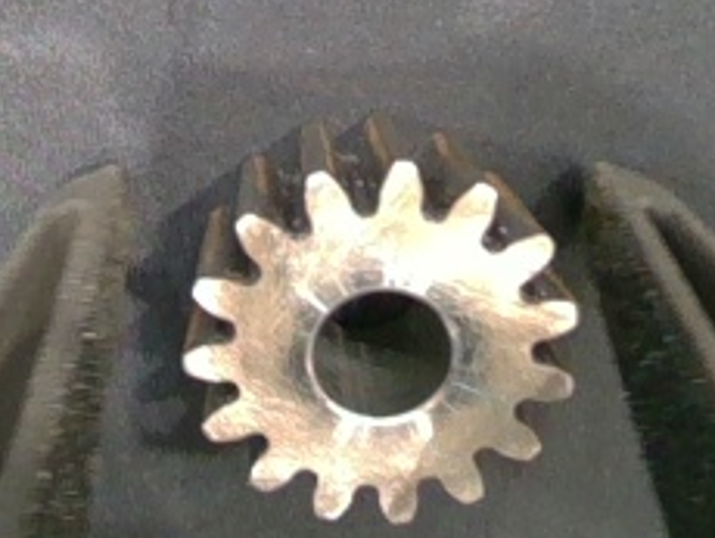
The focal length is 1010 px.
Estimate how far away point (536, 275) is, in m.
0.11
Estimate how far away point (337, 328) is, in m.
0.12
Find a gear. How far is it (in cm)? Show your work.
Position in the image: (380, 293)
Opposite edges: (198, 305), (557, 336)
Size in the image = sqrt((557 - 198)^2 + (336 - 305)^2) = 360 px
Actual size: about 3.7 cm
Distance from the camera = focal length * actual size / size in the image = 1010 * 3.7 / 360 = 10.4 cm
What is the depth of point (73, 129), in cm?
12.3
